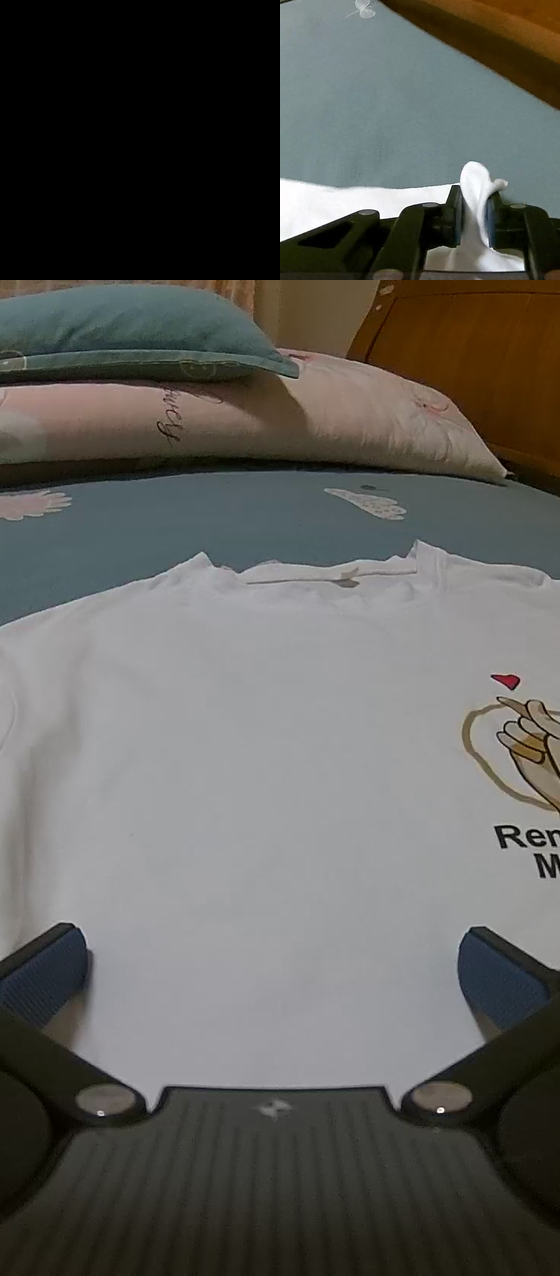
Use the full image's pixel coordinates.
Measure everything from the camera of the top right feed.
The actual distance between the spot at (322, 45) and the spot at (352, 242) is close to 389 mm.
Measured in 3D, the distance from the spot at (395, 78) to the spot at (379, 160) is 120 mm.
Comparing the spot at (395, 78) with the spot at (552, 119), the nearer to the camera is the spot at (552, 119).
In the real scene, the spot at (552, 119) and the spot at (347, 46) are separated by 291 mm, point to point.
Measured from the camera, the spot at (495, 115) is 250 mm away.
